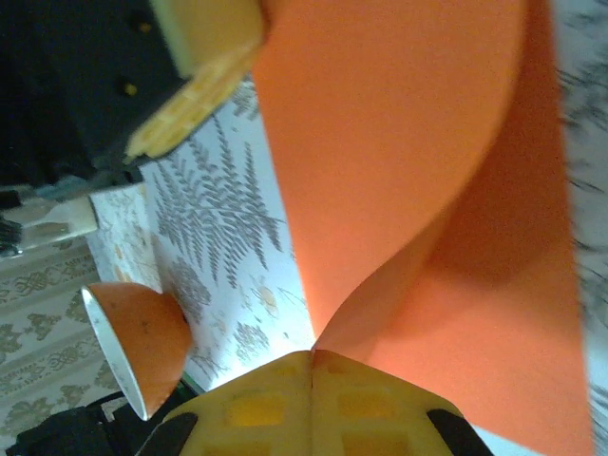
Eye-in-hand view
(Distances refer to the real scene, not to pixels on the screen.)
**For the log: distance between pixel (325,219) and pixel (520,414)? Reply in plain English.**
About 0.09 m, straight-line.

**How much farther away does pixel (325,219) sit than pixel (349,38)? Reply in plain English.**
Close to 0.03 m.

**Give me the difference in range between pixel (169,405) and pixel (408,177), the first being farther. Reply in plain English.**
It's 0.28 m deeper.

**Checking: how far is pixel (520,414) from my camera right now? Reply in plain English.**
Around 0.10 m.

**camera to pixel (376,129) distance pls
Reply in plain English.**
It's roughly 0.11 m from the lens.

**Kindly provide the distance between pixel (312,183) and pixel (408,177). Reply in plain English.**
They're about 0.04 m apart.

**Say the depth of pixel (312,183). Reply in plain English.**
I'd estimate 0.14 m.

